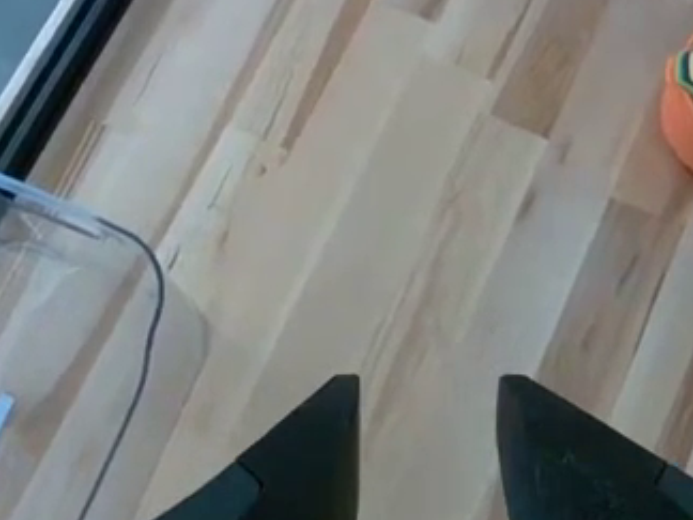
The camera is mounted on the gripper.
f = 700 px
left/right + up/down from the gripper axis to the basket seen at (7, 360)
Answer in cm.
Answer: 21.8 left; 11.6 down
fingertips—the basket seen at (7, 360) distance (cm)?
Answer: 35.5
